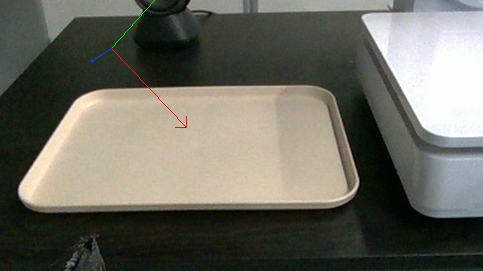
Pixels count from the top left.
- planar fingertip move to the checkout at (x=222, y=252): Left by 0.035 m; down by 0.210 m.
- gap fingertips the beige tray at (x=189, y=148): 0.422 m.
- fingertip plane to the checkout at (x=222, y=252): 0.215 m.
